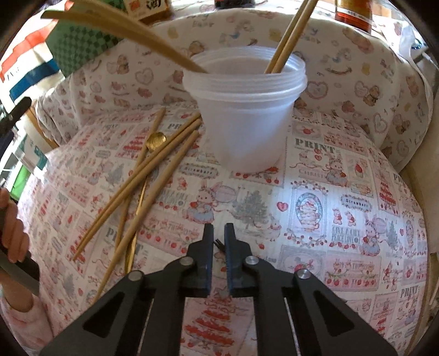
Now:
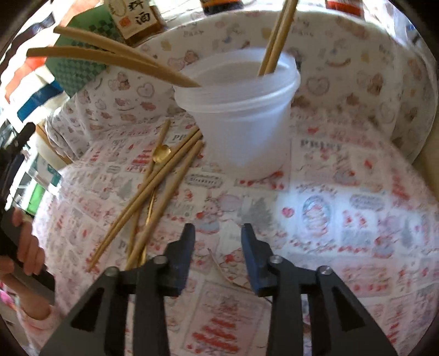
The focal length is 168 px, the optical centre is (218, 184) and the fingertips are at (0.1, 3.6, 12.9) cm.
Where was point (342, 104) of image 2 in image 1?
[337, 110]
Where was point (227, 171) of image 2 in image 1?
[224, 162]
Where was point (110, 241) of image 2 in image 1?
[97, 228]
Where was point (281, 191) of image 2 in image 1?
[276, 185]
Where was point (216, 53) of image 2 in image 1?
[223, 47]
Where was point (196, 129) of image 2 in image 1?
[192, 118]
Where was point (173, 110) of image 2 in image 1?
[169, 99]
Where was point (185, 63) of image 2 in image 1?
[189, 53]
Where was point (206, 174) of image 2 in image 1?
[201, 164]
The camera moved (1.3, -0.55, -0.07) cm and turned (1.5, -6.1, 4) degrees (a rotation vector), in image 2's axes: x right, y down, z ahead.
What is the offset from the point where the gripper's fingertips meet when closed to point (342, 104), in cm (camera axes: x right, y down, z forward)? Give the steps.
In image 1: (337, 110)
Lens distortion: too large to triangulate
Depth ≈ 17.5 cm
Right of the camera ≈ 18.1 cm
Down from the camera ≈ -11.7 cm
Offset = (right, down, depth) - fingertips = (18.1, -11.7, 17.5) - (0.1, 3.6, 12.9) = (18.0, -15.3, 4.6) cm
Between the fingers? no
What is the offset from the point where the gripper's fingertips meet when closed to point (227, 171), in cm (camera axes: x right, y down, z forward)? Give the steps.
In image 1: (224, 162)
Lens distortion: small
Without the rotation = (224, 162) rotated by (-1.5, 6.1, -4) degrees = (241, 165)
Disparity in x = 241 - 227 = 14 px
Pixels from centre = 241 - 218 = 23 px
Depth = (focal length · move right - pixels from centre · move ahead) / disparity = (168 · 1.3 - 23 · (-0.07)) / 14 = (218.4 - (-1.61)) / 14 = 220.01 / 14 = 15.7 cm
Right of the camera = (x - centre x) · depth / focal length = (227 - 218) · 15.7 / 168 = 0.8 cm
Down from the camera = (y - centre y) · depth / focal length = (171 - 184) · 15.7 / 168 = -1.2 cm
Offset = (right, down, depth) - fingertips = (0.8, -1.2, 15.7) - (0.1, 3.6, 12.9) = (0.7, -4.8, 2.8) cm
Between the fingers? no
